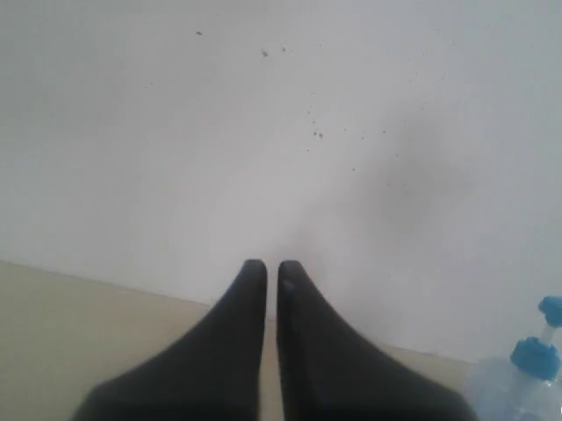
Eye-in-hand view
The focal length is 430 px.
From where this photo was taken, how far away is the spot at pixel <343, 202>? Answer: 0.626 m
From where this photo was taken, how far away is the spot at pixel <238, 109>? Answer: 0.587 m
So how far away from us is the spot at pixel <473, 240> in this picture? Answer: 0.641 m
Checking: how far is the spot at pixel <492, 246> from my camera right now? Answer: 0.643 m
